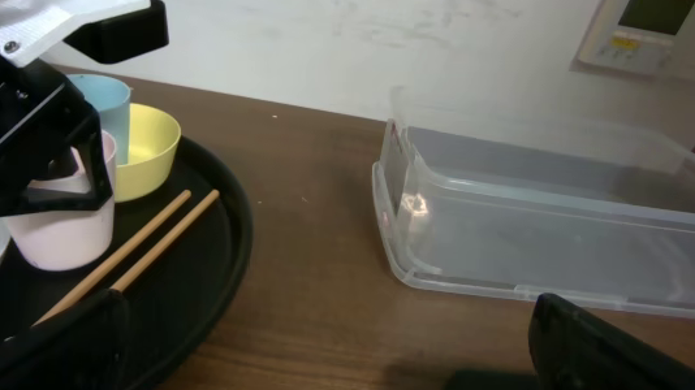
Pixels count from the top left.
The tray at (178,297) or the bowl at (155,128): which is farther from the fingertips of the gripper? the bowl
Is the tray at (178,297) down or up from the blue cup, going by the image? down
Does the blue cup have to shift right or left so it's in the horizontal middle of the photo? right
